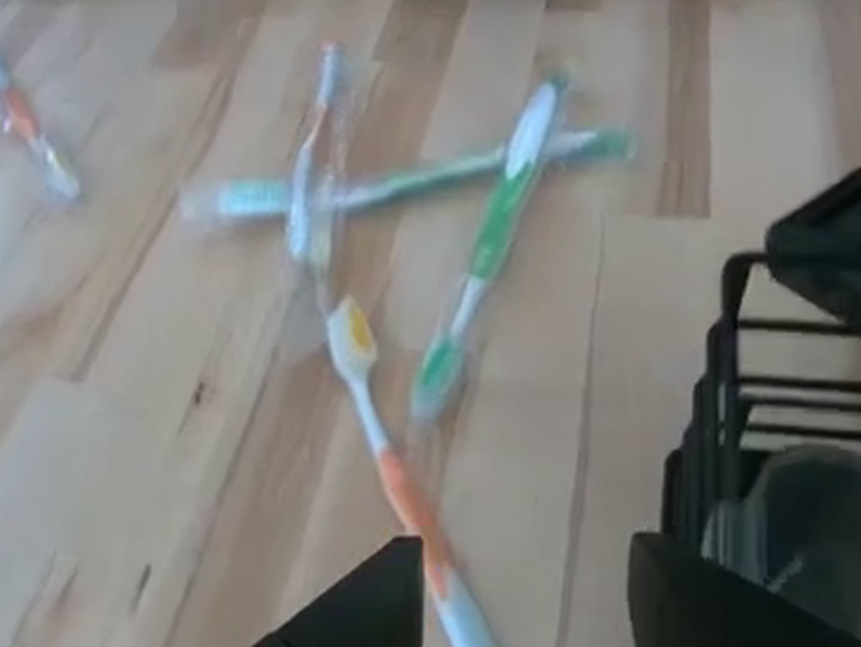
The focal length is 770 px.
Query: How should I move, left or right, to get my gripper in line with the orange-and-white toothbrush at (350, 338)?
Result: left
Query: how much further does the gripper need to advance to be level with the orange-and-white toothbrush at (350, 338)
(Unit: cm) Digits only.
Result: 18.3
